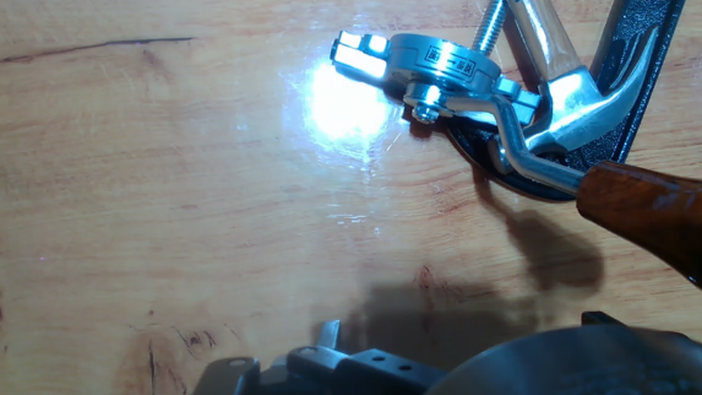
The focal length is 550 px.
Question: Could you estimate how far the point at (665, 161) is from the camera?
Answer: 42.0 cm

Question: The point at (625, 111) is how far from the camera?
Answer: 37.6 cm

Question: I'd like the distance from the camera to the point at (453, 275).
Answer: 42.7 cm

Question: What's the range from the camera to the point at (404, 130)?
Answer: 42.4 cm

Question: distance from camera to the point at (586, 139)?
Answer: 37.9 cm

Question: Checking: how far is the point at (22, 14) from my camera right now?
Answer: 42.8 cm

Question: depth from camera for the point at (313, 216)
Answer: 42.8 cm

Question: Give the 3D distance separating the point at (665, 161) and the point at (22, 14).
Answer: 50.4 cm

